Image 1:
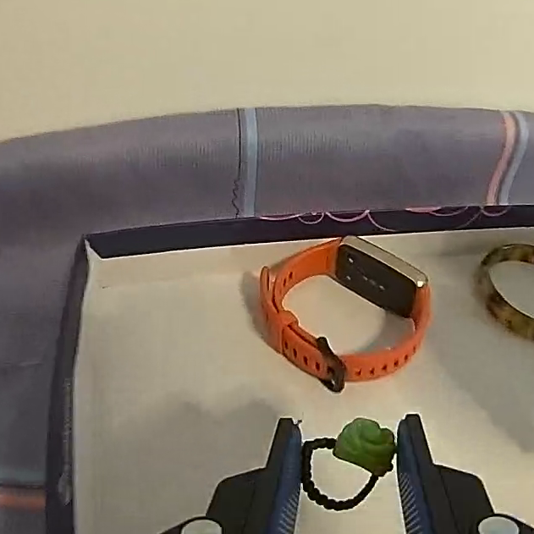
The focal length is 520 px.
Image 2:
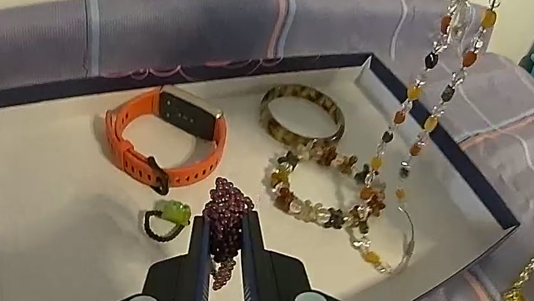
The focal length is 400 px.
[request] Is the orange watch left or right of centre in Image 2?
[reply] Left
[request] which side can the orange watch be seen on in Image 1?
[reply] Right
